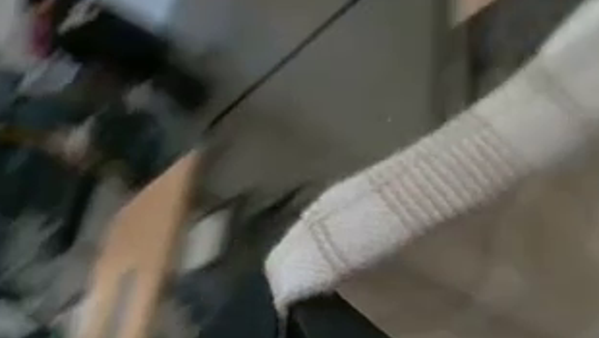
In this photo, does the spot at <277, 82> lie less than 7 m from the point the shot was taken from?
Yes.
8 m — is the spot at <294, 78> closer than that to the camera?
Yes.
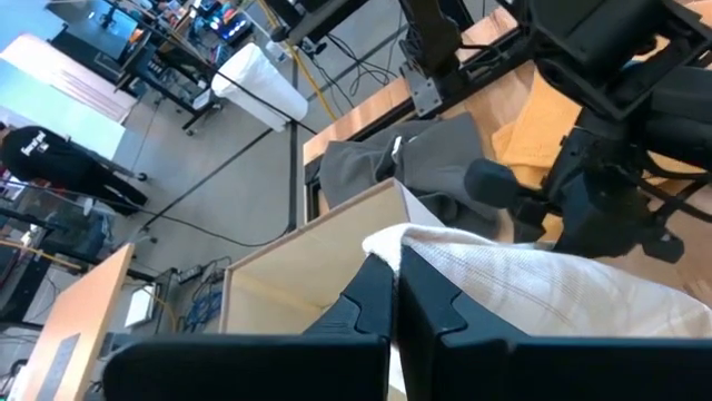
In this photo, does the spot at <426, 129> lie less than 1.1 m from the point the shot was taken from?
Yes.
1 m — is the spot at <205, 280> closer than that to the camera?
No.
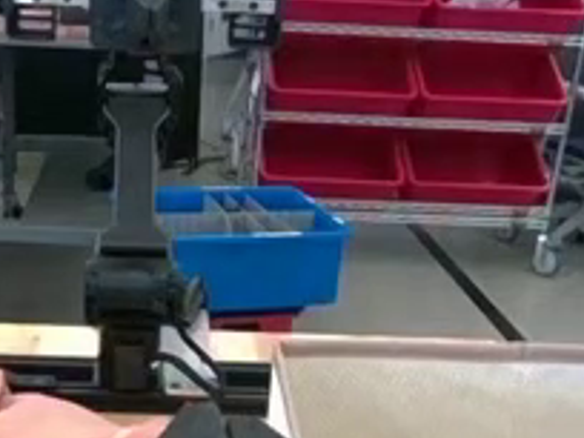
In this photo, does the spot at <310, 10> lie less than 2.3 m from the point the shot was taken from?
No.
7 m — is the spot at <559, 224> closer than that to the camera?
Yes.
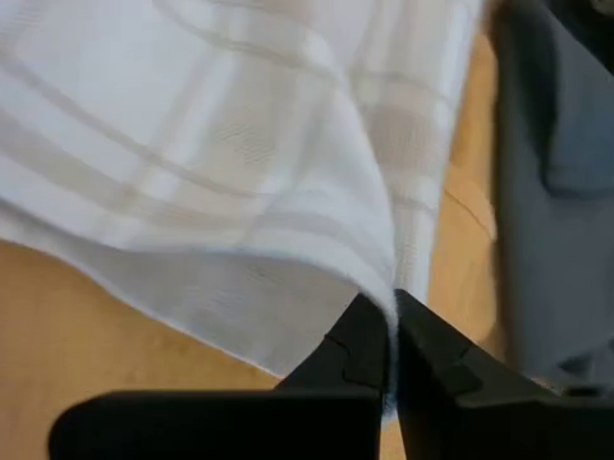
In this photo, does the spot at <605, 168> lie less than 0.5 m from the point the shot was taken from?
Yes.
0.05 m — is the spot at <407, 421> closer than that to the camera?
No.
